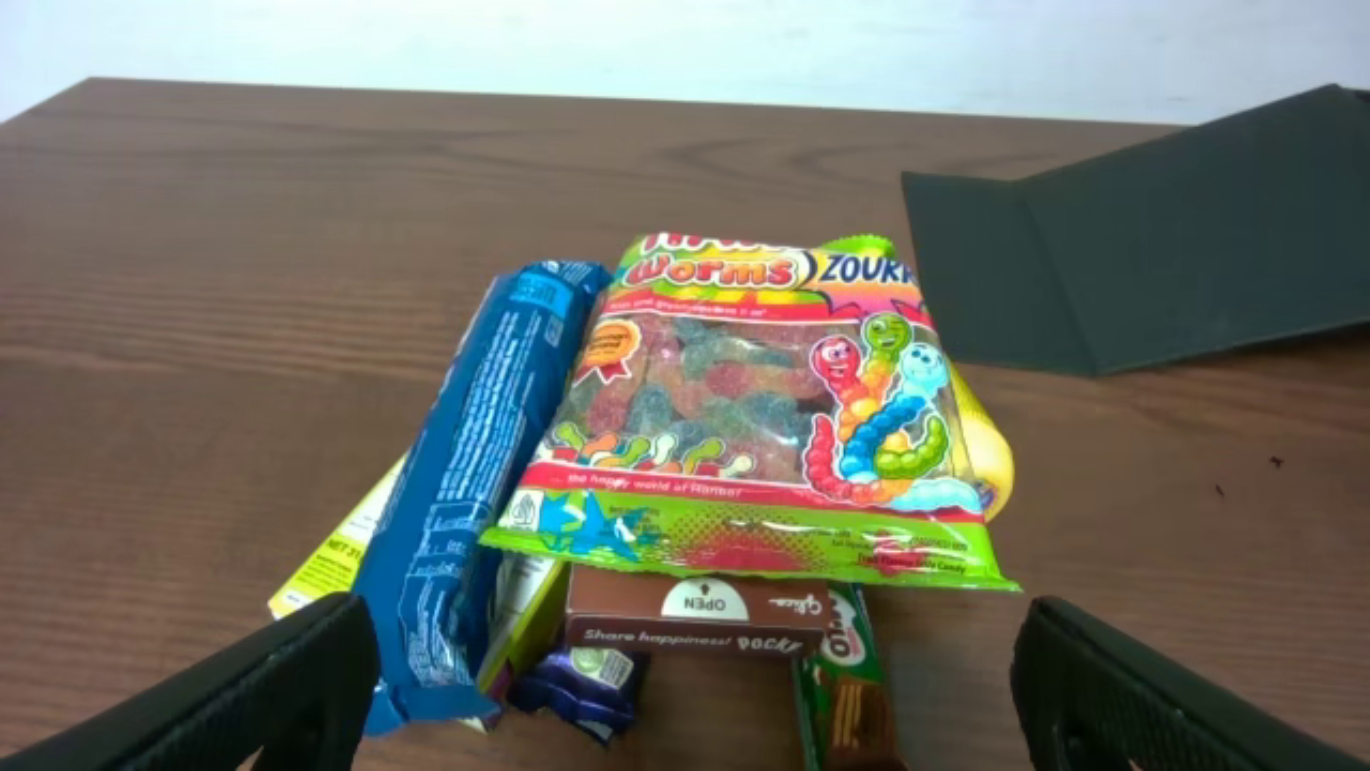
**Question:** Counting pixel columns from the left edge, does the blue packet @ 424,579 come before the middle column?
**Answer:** yes

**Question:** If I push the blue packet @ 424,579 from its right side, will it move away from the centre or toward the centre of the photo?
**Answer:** away from the centre

